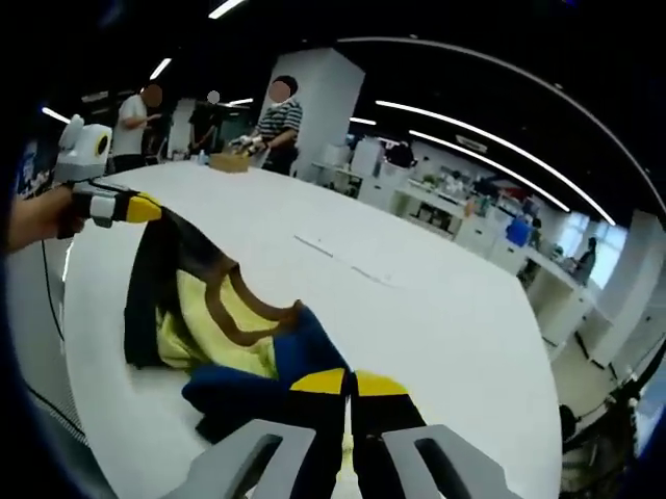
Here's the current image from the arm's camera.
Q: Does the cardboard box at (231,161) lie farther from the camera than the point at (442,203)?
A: nope
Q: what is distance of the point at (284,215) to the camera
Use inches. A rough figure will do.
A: 25 in
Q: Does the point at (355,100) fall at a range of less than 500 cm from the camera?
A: yep
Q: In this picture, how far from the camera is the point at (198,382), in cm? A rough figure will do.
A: 13 cm
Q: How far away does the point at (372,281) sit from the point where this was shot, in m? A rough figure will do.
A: 0.44 m
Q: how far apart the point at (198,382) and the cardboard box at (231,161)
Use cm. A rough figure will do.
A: 126 cm
